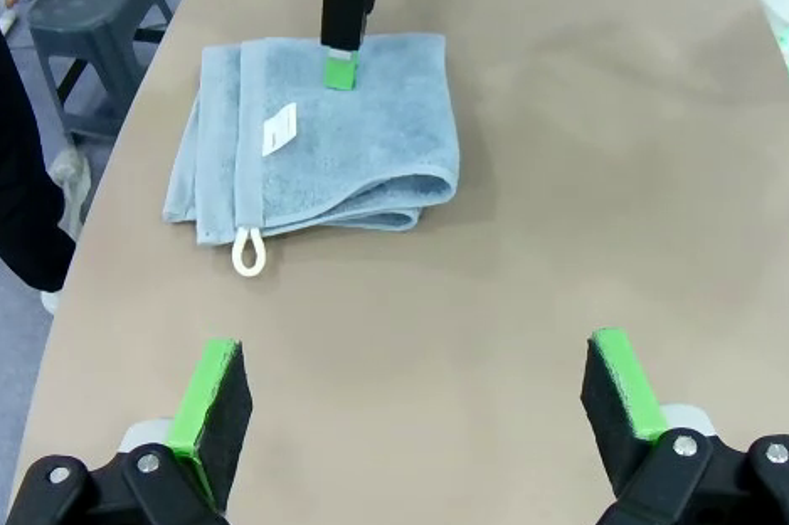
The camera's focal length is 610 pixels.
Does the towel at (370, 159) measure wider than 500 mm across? No
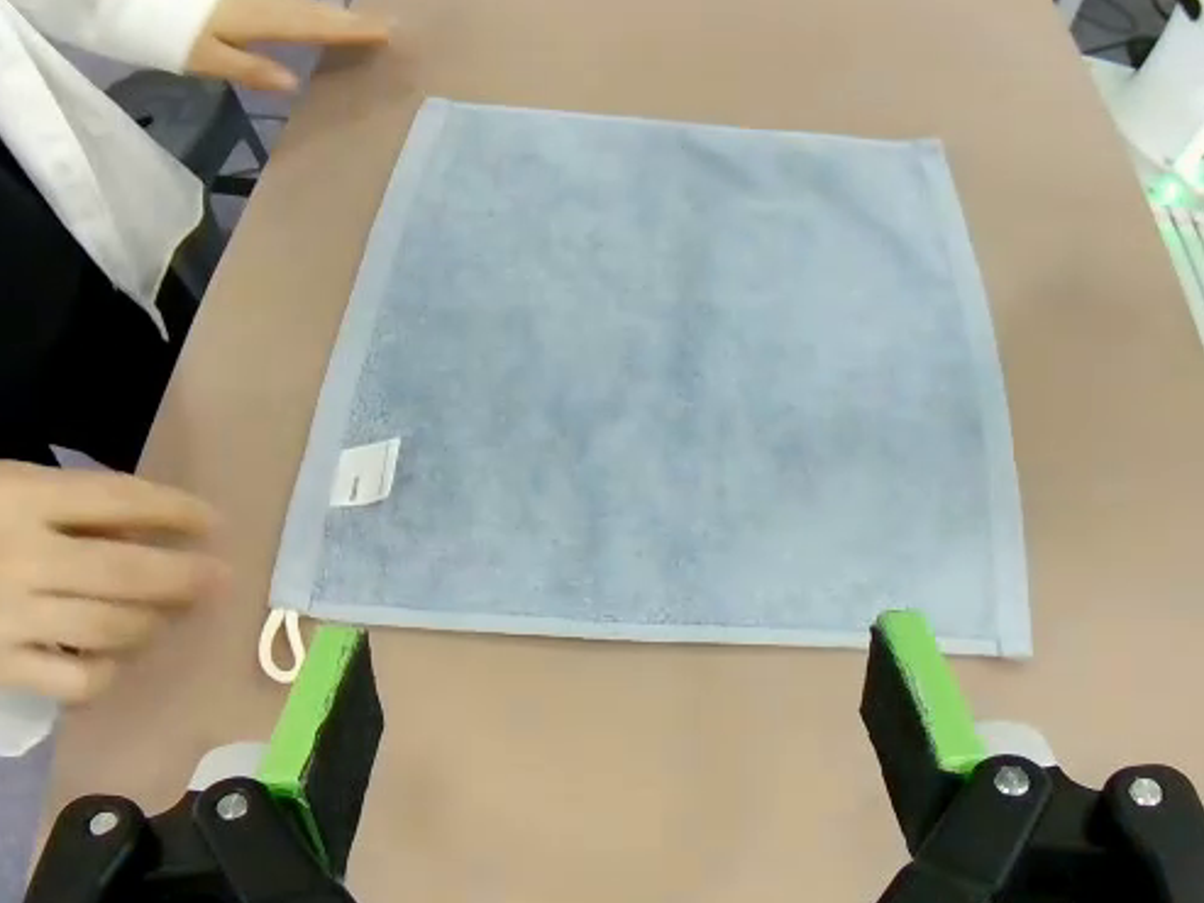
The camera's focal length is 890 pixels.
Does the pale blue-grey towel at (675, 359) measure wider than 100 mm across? Yes
